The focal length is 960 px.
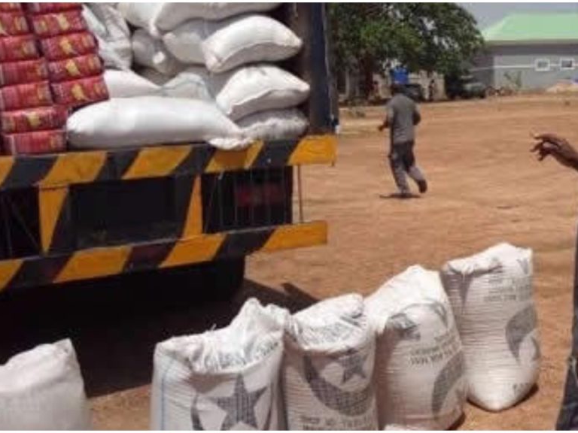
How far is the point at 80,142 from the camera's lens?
12.7 feet

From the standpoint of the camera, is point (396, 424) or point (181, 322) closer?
point (396, 424)

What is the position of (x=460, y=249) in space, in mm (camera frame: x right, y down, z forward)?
(1289, 252, 7215)

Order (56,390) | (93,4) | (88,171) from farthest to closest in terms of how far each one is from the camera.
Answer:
(93,4) > (88,171) > (56,390)

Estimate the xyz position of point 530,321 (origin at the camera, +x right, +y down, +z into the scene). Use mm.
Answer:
(989, 429, 3917)

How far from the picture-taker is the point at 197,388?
301 cm

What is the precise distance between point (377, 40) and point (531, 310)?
37.0 meters

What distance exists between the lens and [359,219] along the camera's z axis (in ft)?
29.9

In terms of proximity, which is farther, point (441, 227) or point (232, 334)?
point (441, 227)

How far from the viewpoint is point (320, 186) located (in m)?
12.1

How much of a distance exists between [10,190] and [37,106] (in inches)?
15.2

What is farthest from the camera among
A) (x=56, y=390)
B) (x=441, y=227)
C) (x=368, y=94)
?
(x=368, y=94)

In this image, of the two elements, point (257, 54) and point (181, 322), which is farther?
point (181, 322)

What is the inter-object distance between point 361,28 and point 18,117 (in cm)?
3721

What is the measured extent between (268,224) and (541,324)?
1.61 meters

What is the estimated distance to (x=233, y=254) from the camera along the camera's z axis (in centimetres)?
415

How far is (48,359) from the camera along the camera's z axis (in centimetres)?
303

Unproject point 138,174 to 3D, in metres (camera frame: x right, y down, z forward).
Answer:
(-0.61, -0.17, 3.90)

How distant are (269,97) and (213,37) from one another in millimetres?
404

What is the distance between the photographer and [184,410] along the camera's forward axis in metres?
3.05

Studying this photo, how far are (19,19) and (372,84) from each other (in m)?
39.4

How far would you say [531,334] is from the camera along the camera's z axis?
12.8 feet

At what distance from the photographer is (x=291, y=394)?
3.22m
